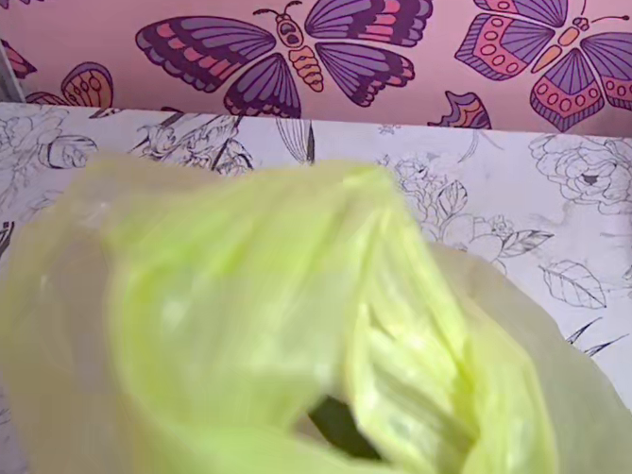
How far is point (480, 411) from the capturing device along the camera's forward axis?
73 millimetres

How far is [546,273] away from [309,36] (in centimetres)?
33.4

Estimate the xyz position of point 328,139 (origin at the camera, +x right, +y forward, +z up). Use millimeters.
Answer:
(14, 657, 93)

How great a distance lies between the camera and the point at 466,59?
631mm

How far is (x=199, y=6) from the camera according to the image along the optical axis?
26.43 inches

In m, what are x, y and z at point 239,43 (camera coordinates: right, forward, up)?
(-0.077, 0.690, 0.191)

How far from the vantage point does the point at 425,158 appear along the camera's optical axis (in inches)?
24.22

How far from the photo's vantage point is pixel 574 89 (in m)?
0.620

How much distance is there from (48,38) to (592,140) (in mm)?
580

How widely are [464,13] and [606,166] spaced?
200 millimetres

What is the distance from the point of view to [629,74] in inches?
23.16

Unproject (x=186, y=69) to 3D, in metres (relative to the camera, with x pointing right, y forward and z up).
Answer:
(-0.133, 0.732, 0.173)

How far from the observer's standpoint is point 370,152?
632 millimetres

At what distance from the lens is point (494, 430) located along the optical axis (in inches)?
3.68

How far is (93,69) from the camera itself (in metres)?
0.765

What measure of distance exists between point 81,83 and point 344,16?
314mm
